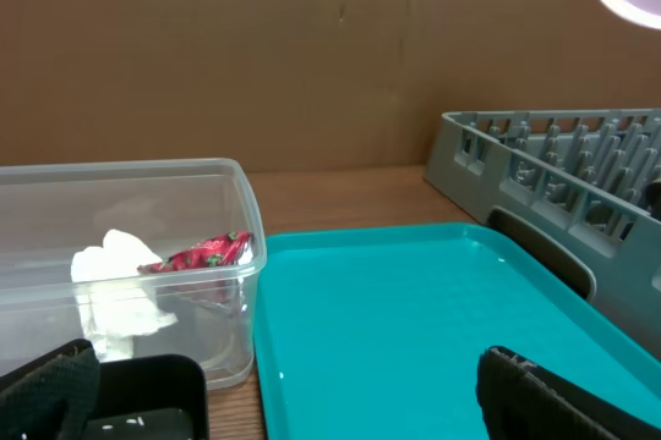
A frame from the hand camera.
Query: The white tissue at x=121, y=315: left or right of the hand?
(1) right (2) left
Result: 2
Query: Determine the axial distance between the fingertips and the white tissue at x=121, y=315.
(1) 0.118 meters (2) 0.079 meters
Result: 1
